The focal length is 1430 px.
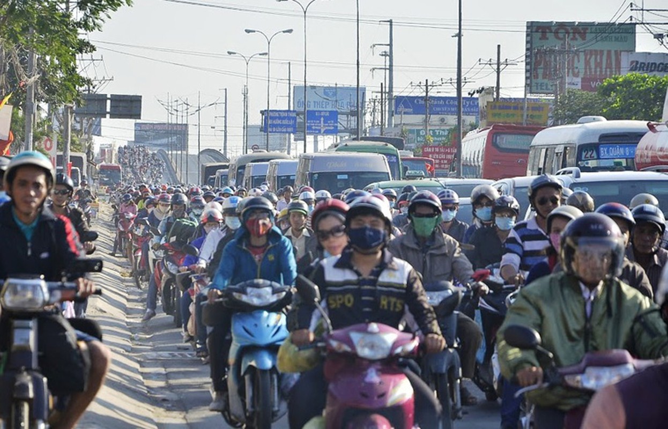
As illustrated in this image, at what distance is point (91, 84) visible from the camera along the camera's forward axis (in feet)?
122

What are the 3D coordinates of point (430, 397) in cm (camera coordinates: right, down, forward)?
(46, 88, 685)

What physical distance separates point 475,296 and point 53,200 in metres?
5.47

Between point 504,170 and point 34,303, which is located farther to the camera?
point 504,170

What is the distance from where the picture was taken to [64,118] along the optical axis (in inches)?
2657

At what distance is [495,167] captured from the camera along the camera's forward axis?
42.6 m

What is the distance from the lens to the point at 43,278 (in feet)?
23.4

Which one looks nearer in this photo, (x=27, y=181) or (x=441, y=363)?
(x=27, y=181)

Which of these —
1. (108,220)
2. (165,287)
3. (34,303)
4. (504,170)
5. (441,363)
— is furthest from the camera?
(108,220)

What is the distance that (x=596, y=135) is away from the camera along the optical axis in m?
27.1

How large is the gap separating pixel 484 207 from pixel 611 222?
7.46 metres

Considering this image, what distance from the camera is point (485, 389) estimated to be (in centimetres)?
1138

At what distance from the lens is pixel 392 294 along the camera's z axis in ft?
23.8

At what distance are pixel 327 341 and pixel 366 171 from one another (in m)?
23.5

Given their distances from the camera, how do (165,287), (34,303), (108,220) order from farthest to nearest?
(108,220) > (165,287) > (34,303)

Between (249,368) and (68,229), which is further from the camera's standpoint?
(249,368)

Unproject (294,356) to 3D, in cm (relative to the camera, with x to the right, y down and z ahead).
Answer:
(-20, 71, 710)

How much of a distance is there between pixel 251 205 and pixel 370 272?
290 cm

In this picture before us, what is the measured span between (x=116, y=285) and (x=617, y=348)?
76.7 ft

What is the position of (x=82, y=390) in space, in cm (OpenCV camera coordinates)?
(-123, 86, 700)

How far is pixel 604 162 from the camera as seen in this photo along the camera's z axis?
27469mm

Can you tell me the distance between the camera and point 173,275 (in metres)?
18.2

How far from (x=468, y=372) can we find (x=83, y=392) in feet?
12.0
